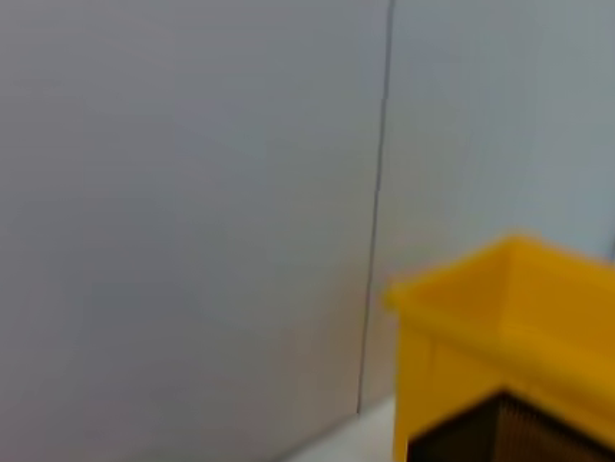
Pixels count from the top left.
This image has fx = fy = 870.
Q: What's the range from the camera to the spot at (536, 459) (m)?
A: 0.402
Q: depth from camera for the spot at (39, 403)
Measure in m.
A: 0.384
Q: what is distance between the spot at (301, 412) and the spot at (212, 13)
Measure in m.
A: 0.252
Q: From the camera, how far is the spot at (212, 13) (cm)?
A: 38.7
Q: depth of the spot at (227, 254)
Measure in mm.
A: 439
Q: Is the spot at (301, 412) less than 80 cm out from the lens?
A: Yes
